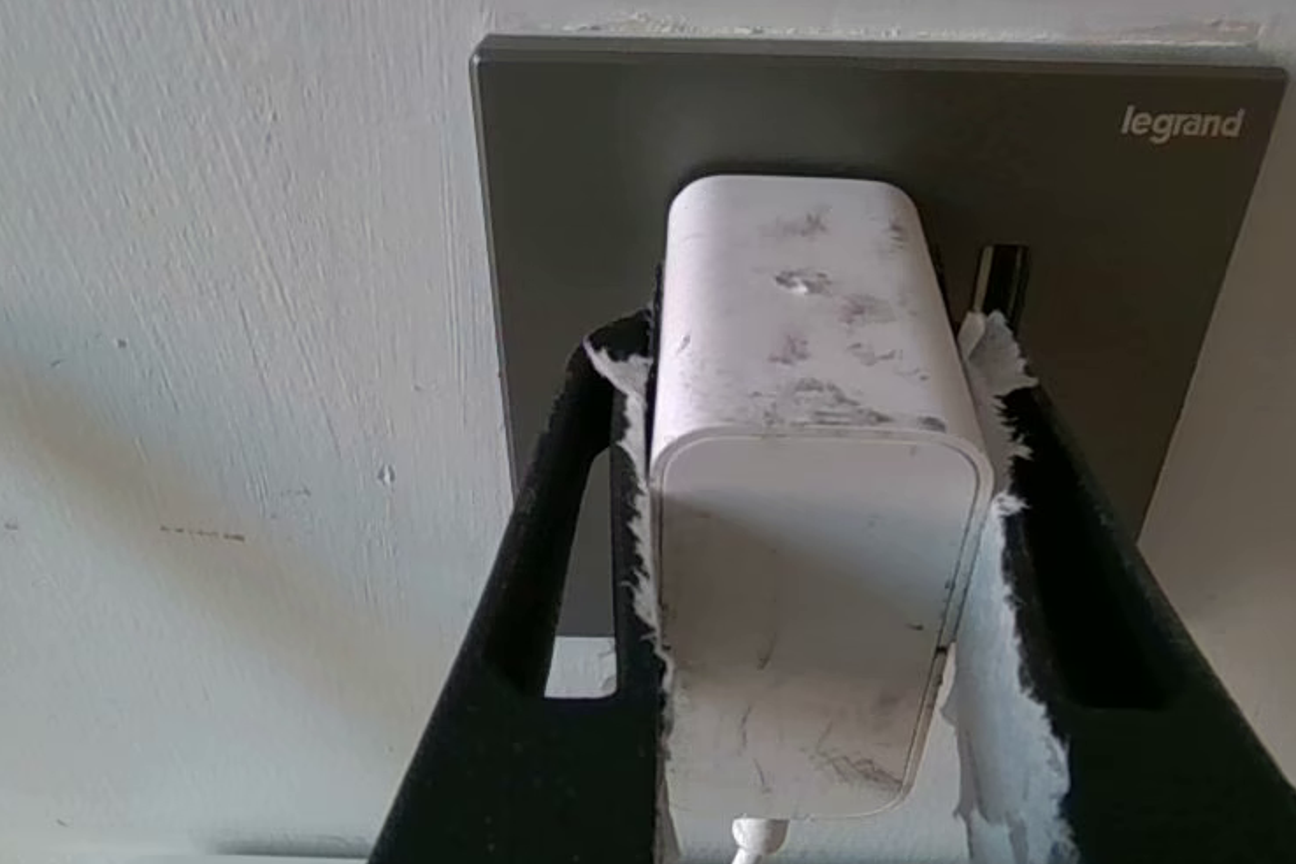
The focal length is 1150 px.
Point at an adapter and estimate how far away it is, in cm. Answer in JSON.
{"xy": [806, 462], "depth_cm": 9.9}
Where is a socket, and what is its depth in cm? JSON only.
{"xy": [1149, 288], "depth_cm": 14.6}
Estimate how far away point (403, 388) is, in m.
0.166
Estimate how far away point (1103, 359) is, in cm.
15.2
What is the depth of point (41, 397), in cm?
16.7
